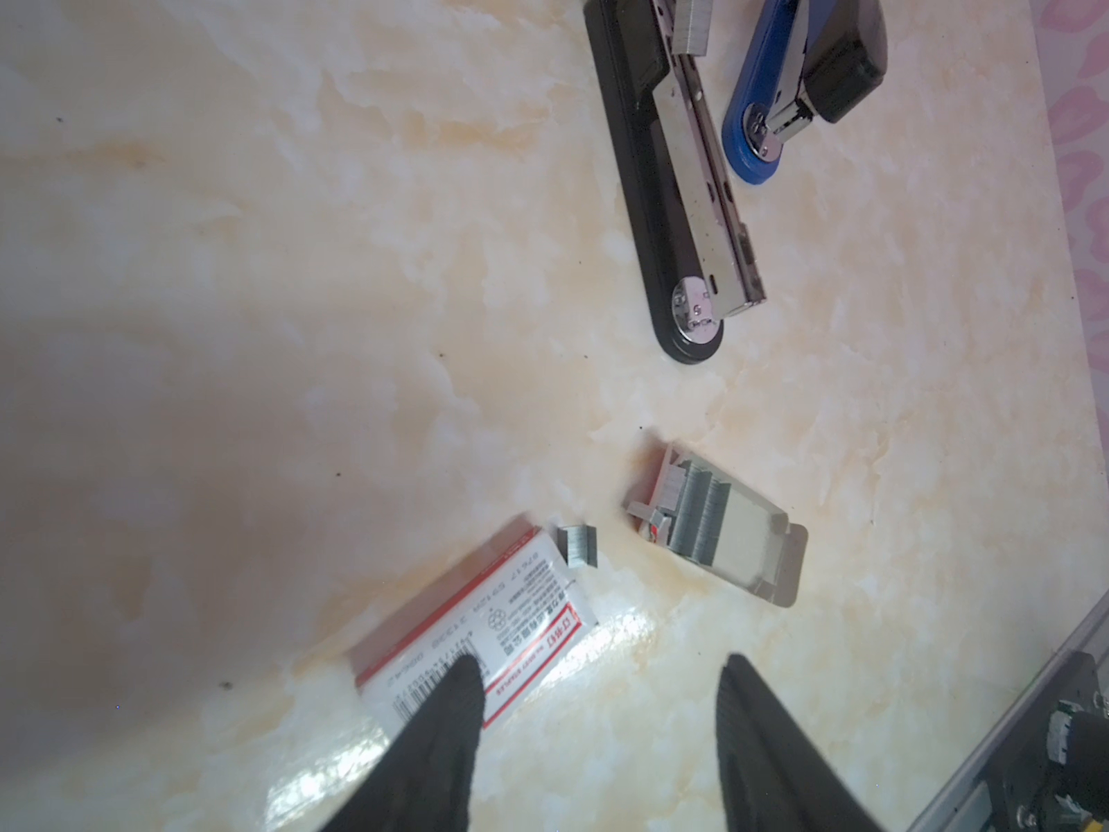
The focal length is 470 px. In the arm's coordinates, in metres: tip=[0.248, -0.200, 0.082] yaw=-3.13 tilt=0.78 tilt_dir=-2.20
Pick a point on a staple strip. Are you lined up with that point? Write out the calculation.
Staple strip: pixel (693, 29)
Going straight down, the gripper lands at: (491, 611)
Error right in the picture ≈ 0.071 m
Error up in the picture ≈ 0.208 m
Picture right, in the arm's axes = (cos(yaw), sin(yaw)) = (cos(-3.13), sin(-3.13)) = (-1.000, -0.012)
Picture up, in the arm's axes = (-sin(yaw), cos(yaw)) = (0.012, -1.000)
Move = error right * picture right + error up * picture up = 0.071 * (-1.000, -0.012) + 0.208 * (0.012, -1.000) = (-0.069, -0.209) m
Goal = tip + move = (0.248, -0.200) + (-0.069, -0.209) = (0.179, -0.409) m
Length of the move = sqrt((-0.069)^2 + (-0.209)^2) = 0.220 m
Lined up (within 0.02 m)? 0.220 >= 0.02, so no
